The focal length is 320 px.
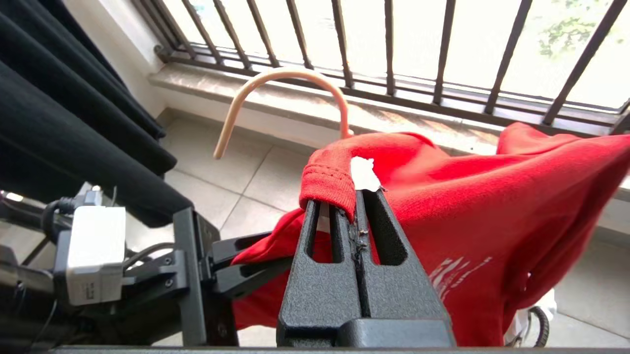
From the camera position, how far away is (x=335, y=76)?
103.0 centimetres

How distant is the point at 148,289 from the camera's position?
0.212 m

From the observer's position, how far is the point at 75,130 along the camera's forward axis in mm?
523
